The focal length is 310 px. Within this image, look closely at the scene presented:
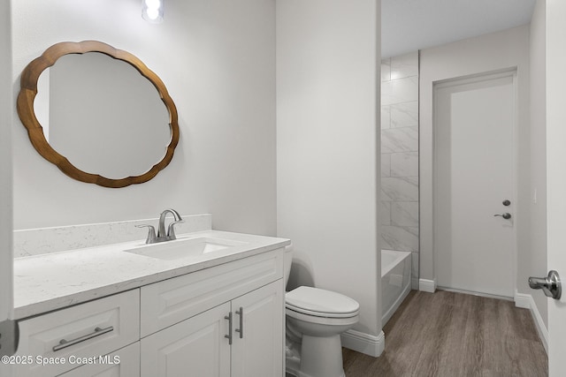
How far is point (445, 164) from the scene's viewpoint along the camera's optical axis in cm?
352

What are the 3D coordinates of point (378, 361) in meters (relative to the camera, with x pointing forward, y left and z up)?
(2.09, -0.63, -1.16)

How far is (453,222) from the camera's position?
3.48 metres

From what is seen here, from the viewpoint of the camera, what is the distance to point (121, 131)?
1.59 meters

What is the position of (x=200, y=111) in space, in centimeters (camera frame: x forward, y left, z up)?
(197, 52, 48)

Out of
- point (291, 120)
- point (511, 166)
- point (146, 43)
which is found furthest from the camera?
point (511, 166)

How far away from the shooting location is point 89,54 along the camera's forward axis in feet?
4.76

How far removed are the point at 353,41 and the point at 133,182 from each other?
1.73m

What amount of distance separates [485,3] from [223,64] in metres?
2.29

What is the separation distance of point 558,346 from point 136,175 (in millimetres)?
1716

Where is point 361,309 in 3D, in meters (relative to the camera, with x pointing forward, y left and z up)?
(2.20, -0.55, -0.85)

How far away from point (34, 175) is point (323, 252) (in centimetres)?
180

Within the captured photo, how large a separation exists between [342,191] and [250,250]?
1.10m

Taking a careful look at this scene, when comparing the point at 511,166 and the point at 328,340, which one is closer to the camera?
the point at 328,340

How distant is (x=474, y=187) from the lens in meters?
3.35

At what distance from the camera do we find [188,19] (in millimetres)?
1894

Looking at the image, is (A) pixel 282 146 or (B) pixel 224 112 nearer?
(B) pixel 224 112

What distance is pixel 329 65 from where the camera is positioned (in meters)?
2.33

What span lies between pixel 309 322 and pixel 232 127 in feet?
4.48

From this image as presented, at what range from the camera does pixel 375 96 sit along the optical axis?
2139mm

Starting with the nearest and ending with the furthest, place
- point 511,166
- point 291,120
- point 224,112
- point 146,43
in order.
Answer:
1. point 146,43
2. point 224,112
3. point 291,120
4. point 511,166

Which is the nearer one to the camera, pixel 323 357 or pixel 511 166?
pixel 323 357

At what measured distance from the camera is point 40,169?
130 cm
